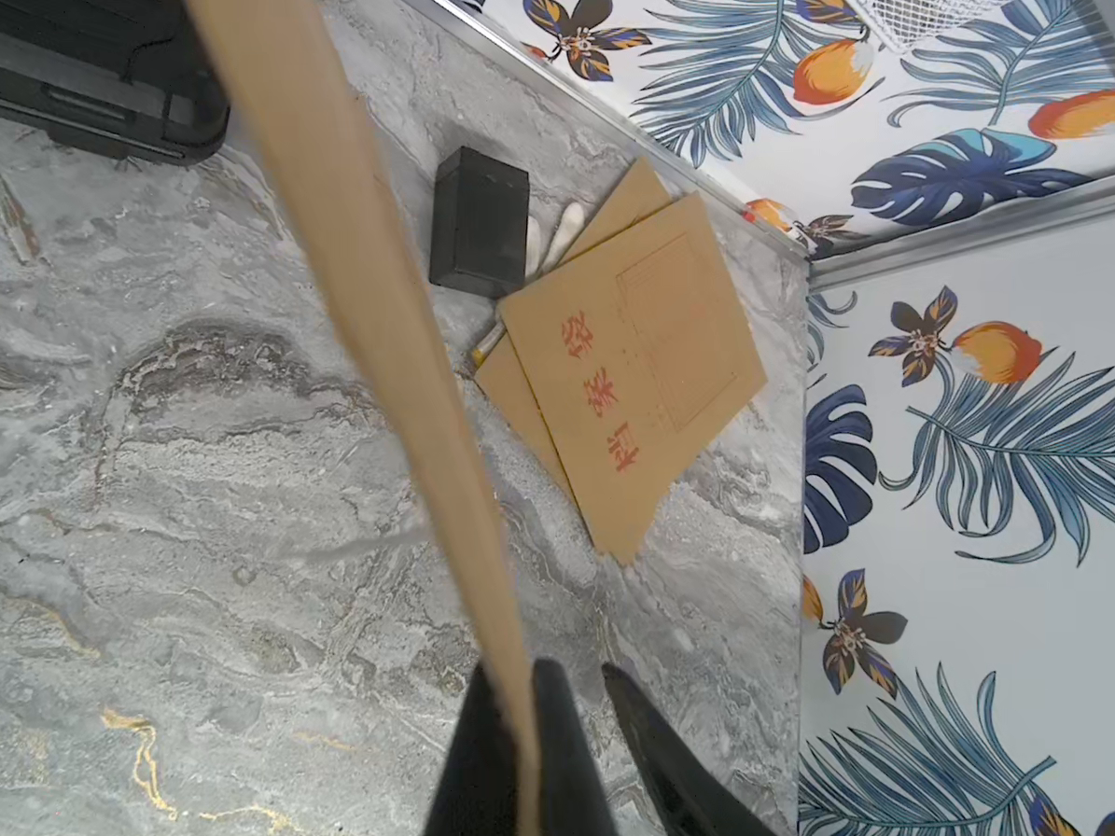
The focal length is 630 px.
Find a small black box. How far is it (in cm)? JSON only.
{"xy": [484, 188], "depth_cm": 52.0}
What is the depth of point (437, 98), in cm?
55.1
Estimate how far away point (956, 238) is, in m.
0.793
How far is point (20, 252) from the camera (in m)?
0.364
